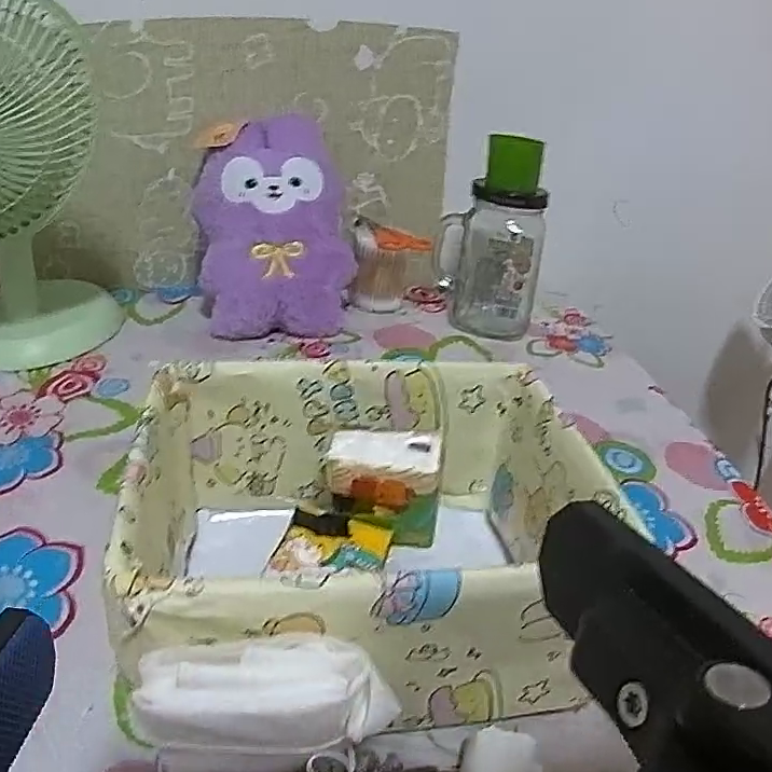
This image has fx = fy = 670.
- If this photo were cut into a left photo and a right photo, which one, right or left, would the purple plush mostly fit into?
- left
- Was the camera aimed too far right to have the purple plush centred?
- yes
